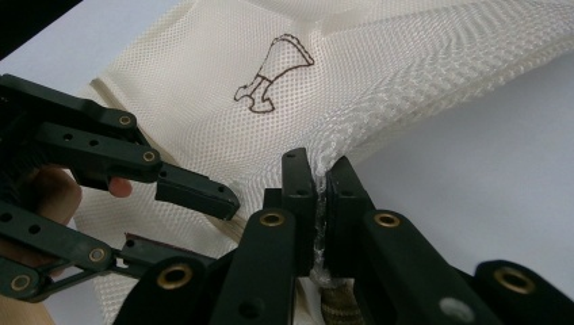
Which sits in front relative to the camera, the spot at (18, 121) or the spot at (160, 114)? Comparing the spot at (18, 121) with the spot at (160, 114), the nearer to the camera is the spot at (18, 121).
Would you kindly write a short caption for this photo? Black grippers handling white mesh fabric
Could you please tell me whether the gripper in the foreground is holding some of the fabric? Yes, between its jaws.
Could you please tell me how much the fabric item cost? Sorry, the photo can't show that.
